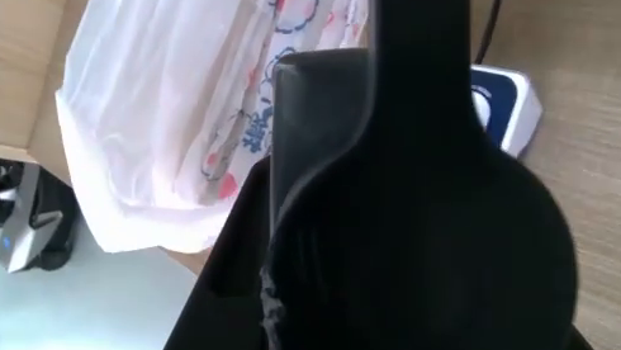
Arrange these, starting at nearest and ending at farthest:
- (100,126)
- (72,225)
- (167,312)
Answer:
(100,126), (167,312), (72,225)

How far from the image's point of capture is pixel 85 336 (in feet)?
5.801

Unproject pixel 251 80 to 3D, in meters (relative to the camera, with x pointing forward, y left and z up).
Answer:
(0.413, 0.058, 0.093)

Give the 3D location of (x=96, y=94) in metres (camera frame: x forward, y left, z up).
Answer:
(0.337, 0.173, 0.065)

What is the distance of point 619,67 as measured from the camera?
0.851 feet

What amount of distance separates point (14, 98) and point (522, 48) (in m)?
0.687

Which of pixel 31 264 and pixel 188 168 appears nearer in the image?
pixel 188 168

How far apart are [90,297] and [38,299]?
0.452 m

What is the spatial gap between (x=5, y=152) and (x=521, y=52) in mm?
719

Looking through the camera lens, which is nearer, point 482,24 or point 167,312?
point 482,24

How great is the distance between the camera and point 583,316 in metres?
0.248

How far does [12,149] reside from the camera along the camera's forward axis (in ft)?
2.125

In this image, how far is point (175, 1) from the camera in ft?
1.205

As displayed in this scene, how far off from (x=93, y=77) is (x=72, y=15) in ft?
1.276

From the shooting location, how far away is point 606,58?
26.4cm

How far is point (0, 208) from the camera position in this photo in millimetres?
1825

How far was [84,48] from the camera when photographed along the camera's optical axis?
1.067 ft
